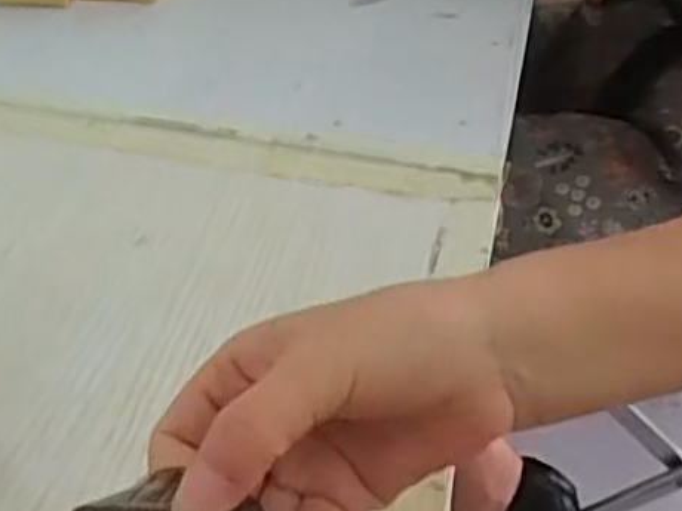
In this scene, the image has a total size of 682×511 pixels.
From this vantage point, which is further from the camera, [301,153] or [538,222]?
[538,222]

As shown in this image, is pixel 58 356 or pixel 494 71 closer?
pixel 58 356

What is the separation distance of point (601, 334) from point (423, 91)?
0.936 ft

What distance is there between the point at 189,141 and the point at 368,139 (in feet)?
0.323

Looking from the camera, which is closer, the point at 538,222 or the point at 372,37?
the point at 372,37

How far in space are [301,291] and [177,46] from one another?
0.763ft

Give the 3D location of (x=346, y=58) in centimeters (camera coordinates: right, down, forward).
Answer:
(0.3, -12.2, 57.3)

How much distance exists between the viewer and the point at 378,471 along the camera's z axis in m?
0.289

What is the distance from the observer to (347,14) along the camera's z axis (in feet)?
2.028

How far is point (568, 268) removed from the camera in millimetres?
285

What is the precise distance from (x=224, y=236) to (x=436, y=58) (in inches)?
7.84

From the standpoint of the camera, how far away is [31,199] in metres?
0.475

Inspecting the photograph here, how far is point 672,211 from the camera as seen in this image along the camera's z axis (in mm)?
756

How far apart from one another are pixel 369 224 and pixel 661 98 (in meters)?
0.429

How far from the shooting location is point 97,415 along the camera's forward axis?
0.379 metres

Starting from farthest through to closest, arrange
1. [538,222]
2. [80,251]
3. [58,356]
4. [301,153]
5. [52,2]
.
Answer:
[538,222]
[52,2]
[301,153]
[80,251]
[58,356]

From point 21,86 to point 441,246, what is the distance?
10.83 inches

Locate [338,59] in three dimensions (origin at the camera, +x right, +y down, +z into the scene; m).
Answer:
(-0.001, -0.121, 0.571)

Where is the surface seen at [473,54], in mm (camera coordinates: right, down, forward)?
(82, -125, 579)

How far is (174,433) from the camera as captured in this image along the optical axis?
0.933ft

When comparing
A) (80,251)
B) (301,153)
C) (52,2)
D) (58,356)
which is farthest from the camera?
(52,2)

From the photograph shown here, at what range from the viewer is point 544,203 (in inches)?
30.27

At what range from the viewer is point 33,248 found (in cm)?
45.0
